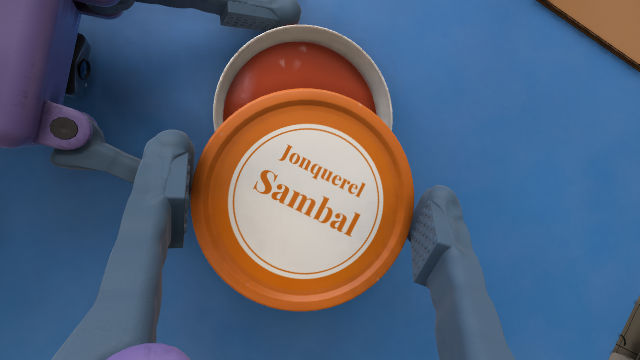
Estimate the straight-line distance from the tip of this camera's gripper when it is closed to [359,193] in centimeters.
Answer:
2.2

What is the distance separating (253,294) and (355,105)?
93mm

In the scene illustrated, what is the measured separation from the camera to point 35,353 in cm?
18.2

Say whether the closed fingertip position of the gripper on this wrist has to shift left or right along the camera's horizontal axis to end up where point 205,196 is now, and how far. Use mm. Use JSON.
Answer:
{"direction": "left", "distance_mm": 43}

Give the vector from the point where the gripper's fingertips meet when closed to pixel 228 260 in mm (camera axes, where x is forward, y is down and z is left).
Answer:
(-6, 31, 35)

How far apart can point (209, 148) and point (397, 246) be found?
0.093m

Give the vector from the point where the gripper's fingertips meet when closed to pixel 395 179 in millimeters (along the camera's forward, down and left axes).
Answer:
(3, -3, -39)

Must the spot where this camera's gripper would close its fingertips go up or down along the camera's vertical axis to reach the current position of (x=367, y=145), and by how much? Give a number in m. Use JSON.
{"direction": "up", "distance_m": 0.018}

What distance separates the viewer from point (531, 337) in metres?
0.236

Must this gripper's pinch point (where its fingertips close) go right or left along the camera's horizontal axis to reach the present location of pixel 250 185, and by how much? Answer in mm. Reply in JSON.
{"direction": "left", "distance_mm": 25}

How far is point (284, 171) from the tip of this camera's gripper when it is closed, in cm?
1.4

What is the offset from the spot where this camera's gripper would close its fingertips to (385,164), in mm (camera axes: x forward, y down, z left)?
(1, -10, -34)

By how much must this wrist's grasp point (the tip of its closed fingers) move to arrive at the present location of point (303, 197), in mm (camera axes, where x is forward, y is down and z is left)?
(-3, 5, 3)

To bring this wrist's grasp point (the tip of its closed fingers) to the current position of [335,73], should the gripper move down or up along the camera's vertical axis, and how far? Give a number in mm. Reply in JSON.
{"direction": "up", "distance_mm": 63}

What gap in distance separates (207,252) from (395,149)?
0.302 feet

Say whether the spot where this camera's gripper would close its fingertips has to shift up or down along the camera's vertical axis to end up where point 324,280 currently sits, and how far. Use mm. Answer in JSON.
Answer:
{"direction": "down", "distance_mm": 42}

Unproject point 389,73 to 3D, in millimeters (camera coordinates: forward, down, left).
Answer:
(206, -72, -47)

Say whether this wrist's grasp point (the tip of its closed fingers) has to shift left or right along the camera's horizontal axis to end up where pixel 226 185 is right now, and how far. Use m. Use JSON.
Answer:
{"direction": "left", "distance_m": 0.035}

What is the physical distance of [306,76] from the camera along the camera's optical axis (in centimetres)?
16.8

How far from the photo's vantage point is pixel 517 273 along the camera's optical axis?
23.1 centimetres
